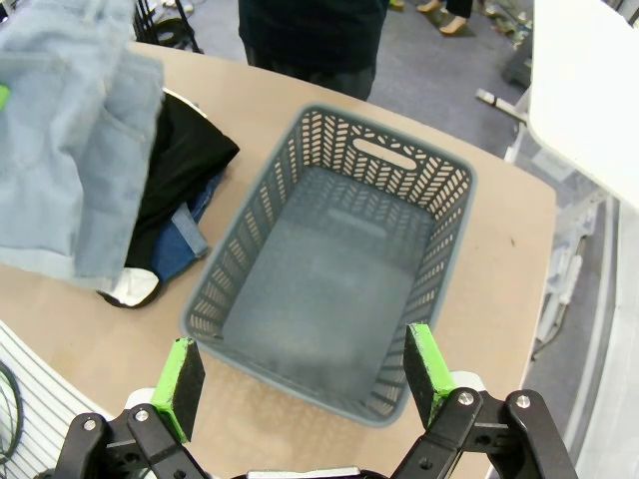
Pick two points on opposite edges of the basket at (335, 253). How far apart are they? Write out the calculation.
Physical size ≈ 21.9 cm
Edge pixels: (236, 216), (440, 302)
Apparent size = √((440 - 236)² + (302 - 216)²) = 221 px
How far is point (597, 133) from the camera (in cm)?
60.9
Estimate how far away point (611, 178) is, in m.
0.567
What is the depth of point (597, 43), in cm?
76.7
